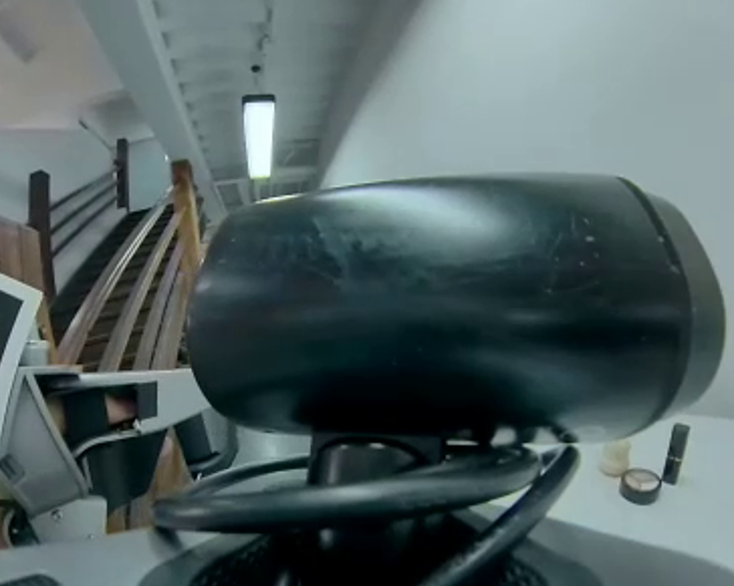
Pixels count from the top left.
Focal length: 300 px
Please tell me the depth of the spot at (339, 89) as seen from the camera. [centimeters] Number only.
218.2

Depth of the black dryer located at (446, 311) from the viewer (centimeters)? Number only.
6.9

How long would a straight line from the black dryer located at (446, 311) to the spot at (545, 210) be (centimeters)? Number only.
3.7

How far from the spot at (105, 276) is the spot at (583, 387) (centimeters)? Number only.
132.5

Along the viewing direction, how far away is the spot at (515, 373) (centimeters)? Number only.
6.8

How far away does the spot at (382, 194) sit from the point where this was shot (centimeters)? Number only.
8.4

